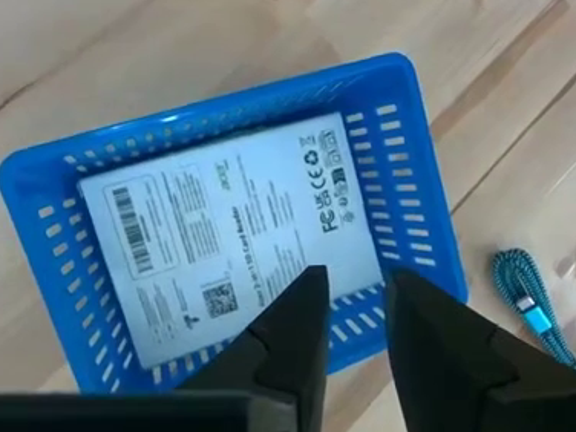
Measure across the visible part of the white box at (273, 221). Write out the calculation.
Actual size ~ 11.8 cm
Opposite edges: (110, 275), (361, 193)
Size in pixels = sqrt((361 - 110)**2 + (275 - 193)**2) = 264 px
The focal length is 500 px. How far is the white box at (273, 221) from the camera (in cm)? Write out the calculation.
Depth = focal length * actual size / size in pixels = 500 * 11.8 / 264 = 22.3 cm
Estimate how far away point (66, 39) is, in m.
0.213
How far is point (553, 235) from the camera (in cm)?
30.4
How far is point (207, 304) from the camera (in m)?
0.225
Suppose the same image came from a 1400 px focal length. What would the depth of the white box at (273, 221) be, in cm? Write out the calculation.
Depth = focal length * actual size / size in pixels = 1400 * 11.8 / 264 = 62.6 cm
